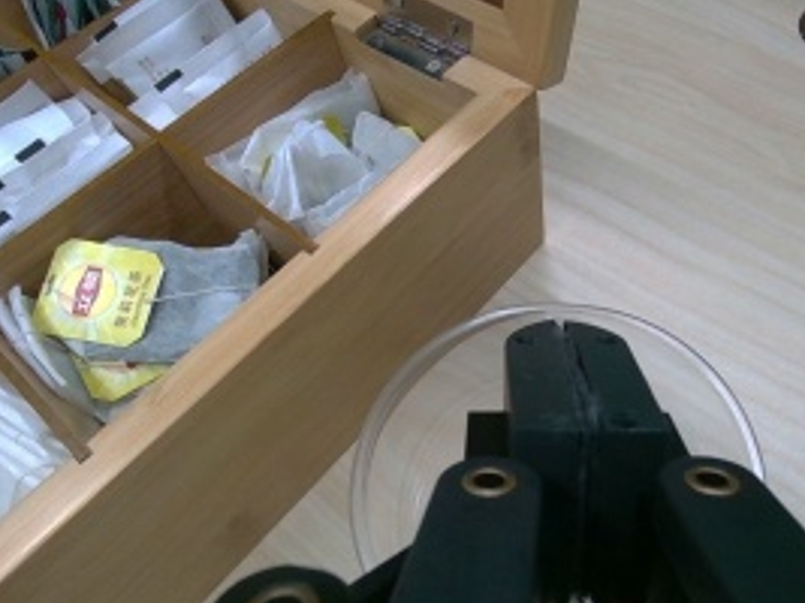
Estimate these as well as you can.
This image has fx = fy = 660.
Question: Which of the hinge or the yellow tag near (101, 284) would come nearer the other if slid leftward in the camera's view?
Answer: the hinge

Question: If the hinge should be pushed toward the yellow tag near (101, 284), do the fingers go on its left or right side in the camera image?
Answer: right

